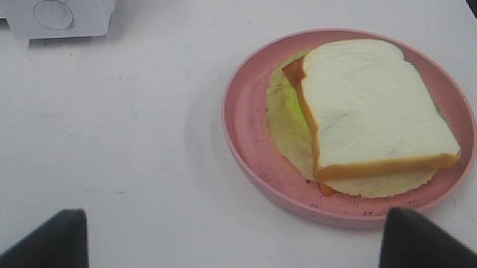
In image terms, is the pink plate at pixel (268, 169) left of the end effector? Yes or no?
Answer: No
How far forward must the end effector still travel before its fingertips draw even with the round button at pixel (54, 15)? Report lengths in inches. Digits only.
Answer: 15.6
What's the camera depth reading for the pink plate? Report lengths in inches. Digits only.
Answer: 16.7
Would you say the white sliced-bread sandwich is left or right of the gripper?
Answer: right
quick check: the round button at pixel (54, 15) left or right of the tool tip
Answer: left
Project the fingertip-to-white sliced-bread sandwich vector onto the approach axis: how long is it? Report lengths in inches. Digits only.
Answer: 10.5
